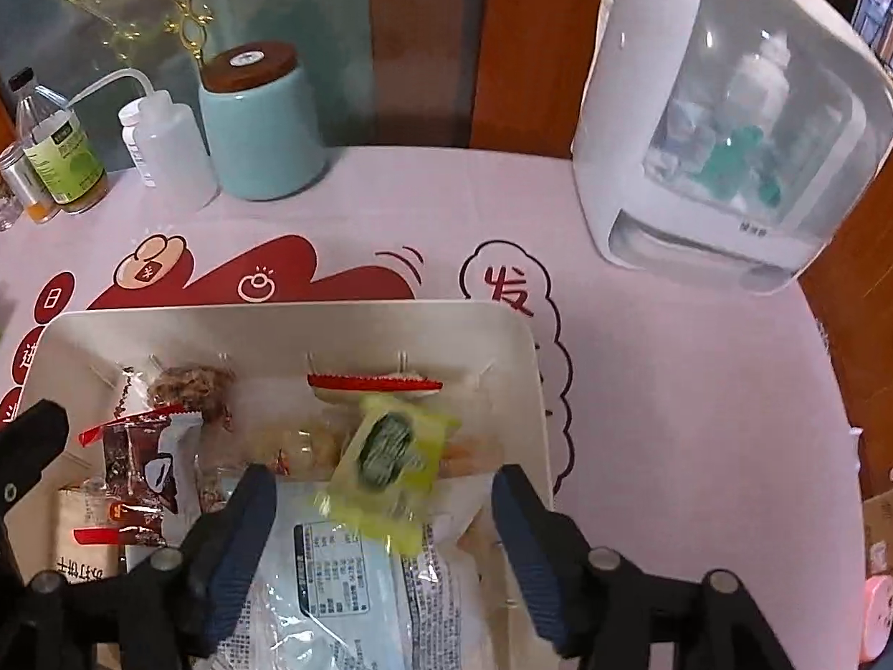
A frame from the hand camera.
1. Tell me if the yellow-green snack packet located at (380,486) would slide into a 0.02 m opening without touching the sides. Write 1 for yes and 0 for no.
0
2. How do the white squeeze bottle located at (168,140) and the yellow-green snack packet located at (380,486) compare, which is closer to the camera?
yellow-green snack packet
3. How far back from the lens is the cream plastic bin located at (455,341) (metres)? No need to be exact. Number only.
0.26
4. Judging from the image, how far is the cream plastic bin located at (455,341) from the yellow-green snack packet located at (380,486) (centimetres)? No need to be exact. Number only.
11
